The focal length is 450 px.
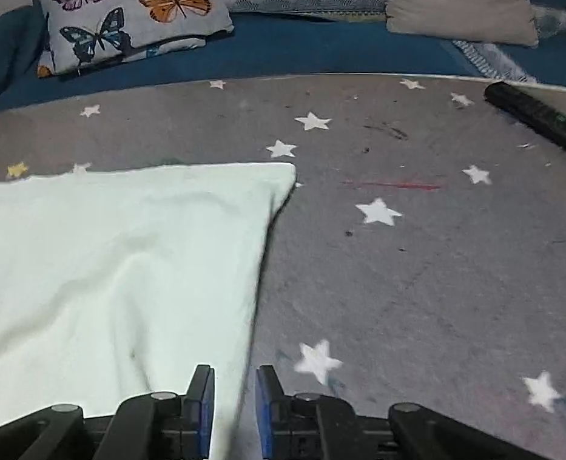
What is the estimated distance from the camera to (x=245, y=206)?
0.300m

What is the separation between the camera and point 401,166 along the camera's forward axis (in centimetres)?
33.8

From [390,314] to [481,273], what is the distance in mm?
69

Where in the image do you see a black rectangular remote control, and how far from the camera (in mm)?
(554, 132), 360 mm

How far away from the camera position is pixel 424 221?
29.3 centimetres

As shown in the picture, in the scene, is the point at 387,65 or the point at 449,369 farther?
the point at 387,65

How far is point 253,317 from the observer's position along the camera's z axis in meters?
0.242

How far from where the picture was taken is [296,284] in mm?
259

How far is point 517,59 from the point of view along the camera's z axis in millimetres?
1293

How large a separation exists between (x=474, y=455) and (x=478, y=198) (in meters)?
0.273

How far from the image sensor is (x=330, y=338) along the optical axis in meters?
0.232

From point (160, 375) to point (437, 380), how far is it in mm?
141

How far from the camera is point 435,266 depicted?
265 mm

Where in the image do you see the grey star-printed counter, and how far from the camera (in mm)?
(415, 272), 262 mm

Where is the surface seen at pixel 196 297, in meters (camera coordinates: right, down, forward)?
(-0.048, 0.038, 0.249)

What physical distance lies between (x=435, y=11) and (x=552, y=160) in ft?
4.229

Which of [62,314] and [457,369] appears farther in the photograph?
[62,314]

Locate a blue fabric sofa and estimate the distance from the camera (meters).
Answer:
(293, 47), 1.332 meters

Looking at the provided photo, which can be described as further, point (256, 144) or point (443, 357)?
point (256, 144)

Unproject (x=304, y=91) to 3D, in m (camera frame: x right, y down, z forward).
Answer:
(0.023, -0.136, 0.430)
